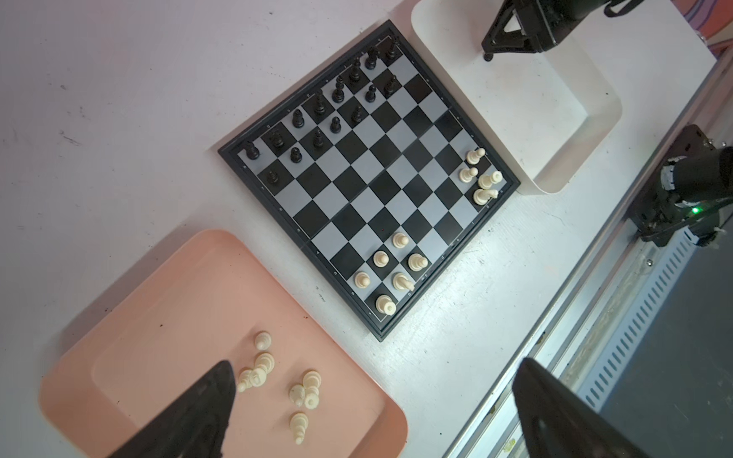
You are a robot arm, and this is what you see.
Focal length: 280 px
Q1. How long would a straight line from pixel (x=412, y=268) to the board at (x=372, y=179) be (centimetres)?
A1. approx. 10.1 centimetres

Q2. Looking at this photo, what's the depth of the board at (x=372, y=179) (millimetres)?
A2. approx. 313 millimetres

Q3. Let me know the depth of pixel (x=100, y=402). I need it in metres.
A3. approx. 0.264 metres

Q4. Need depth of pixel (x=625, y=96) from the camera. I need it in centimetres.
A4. approx. 42.0 centimetres

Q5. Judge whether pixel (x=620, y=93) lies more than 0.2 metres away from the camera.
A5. yes

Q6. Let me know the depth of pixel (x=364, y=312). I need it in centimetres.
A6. approx. 29.7 centimetres

